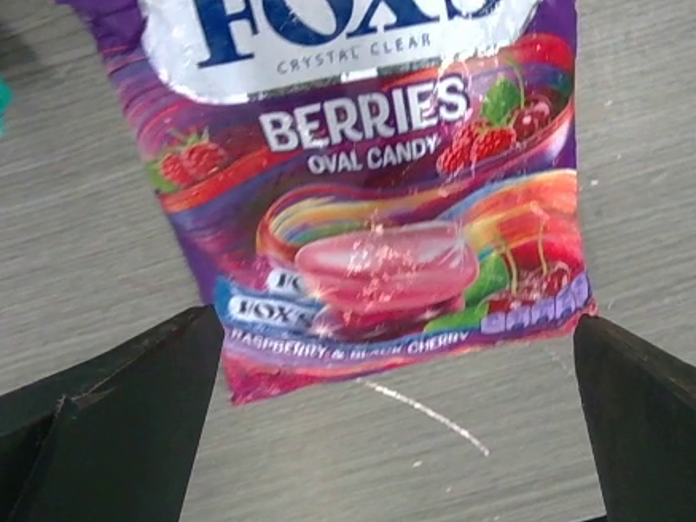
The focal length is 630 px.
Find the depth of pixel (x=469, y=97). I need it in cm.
15.5 centimeters, roughly.
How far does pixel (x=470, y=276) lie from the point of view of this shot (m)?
It's about 0.182 meters away.
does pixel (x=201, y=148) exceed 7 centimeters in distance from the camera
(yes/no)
yes
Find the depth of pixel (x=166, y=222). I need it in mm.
The camera is 205 millimeters from pixel (x=166, y=222).
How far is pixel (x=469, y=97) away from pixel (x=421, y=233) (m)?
0.040 meters or so.
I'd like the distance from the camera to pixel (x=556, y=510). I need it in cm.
I'd say 28.8 centimeters.
